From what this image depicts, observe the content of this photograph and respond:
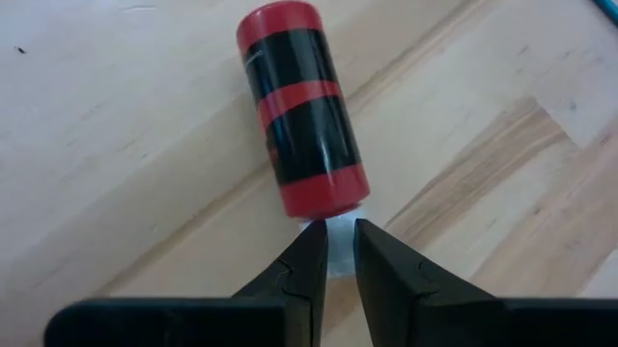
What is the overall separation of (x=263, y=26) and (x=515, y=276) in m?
0.155

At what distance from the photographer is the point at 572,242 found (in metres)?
0.153

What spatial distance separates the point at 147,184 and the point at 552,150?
0.648ft

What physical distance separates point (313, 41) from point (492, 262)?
12.7 centimetres

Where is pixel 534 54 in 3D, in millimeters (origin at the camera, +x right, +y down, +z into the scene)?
(122, -67, 170)

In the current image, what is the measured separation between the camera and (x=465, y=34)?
0.166m

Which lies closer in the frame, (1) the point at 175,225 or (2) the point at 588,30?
(1) the point at 175,225

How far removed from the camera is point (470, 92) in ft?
0.525

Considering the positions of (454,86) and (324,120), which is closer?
(324,120)

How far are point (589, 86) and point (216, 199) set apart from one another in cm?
20.7

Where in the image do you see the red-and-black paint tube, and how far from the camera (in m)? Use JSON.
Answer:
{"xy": [304, 109], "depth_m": 0.109}

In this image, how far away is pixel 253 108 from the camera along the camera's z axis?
0.143 meters

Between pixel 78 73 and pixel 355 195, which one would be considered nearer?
pixel 355 195

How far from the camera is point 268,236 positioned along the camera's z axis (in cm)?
13.4

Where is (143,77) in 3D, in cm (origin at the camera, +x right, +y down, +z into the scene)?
(-7.5, -4.4, 13.8)

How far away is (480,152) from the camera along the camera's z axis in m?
0.155

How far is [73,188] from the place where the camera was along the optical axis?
0.415 ft

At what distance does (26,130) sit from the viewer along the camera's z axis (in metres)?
0.128
